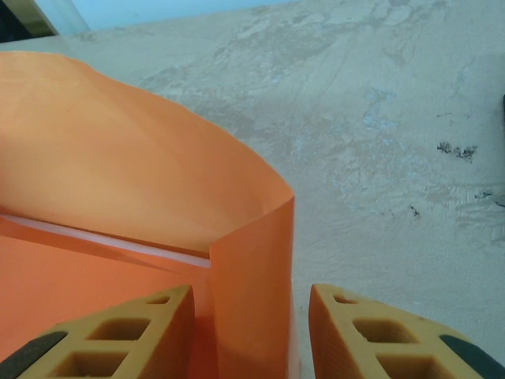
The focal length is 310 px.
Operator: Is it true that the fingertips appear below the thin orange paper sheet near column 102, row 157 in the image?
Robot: yes
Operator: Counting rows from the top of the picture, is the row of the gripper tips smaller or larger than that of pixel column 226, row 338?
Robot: smaller
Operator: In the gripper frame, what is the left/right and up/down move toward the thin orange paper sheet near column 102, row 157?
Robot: left 5.3 centimeters, up 3.3 centimeters
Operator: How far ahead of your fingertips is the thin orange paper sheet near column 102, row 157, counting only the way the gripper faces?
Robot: 3.2 centimeters
